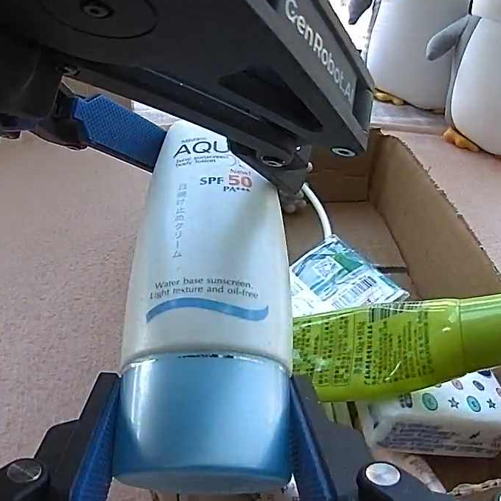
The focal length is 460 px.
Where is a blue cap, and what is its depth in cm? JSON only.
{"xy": [204, 421], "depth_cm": 9.5}
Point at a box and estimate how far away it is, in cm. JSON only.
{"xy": [460, 232], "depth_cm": 22.7}
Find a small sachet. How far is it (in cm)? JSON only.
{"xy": [337, 277], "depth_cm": 22.1}
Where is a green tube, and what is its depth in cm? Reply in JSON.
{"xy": [407, 343], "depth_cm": 15.4}
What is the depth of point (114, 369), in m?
0.240
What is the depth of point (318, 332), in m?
0.185
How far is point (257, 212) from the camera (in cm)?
13.1
